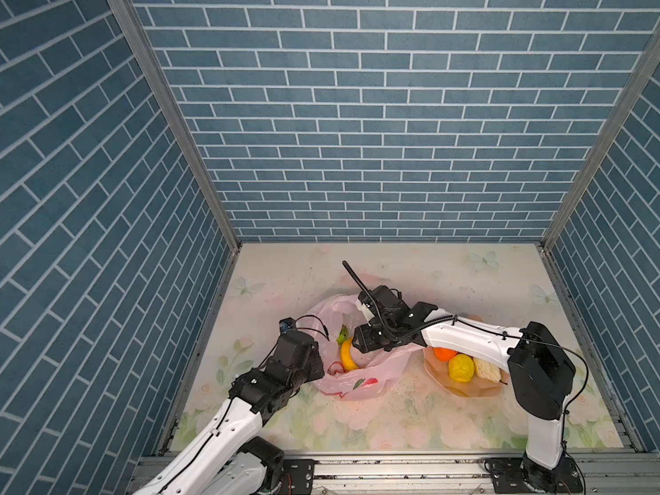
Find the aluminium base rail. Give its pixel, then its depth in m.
(348, 491), 0.742 m
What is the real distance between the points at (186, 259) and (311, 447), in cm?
63.4
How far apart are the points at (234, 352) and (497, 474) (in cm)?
75.7
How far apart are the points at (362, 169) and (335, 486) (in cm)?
86.1
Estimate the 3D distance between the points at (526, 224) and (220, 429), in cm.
114.1
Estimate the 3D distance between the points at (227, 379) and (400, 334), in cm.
55.2
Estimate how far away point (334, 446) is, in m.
0.798
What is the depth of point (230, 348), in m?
0.960
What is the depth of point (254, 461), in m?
0.633
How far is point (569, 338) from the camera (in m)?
1.014
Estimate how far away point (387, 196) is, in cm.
110.7
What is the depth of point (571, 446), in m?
0.804
